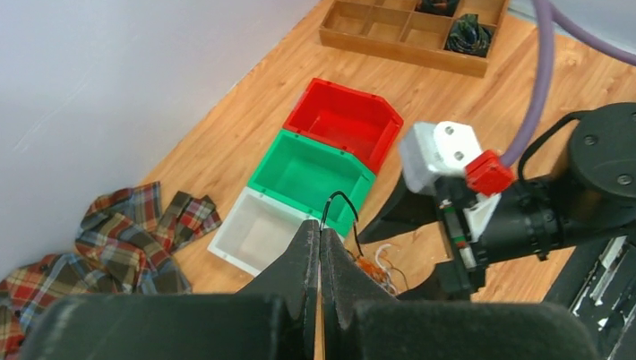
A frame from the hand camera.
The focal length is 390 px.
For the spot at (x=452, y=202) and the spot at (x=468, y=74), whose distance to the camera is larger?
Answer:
the spot at (x=468, y=74)
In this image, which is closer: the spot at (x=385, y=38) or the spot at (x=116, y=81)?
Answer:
the spot at (x=116, y=81)
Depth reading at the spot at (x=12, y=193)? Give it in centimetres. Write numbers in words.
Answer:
sixty centimetres
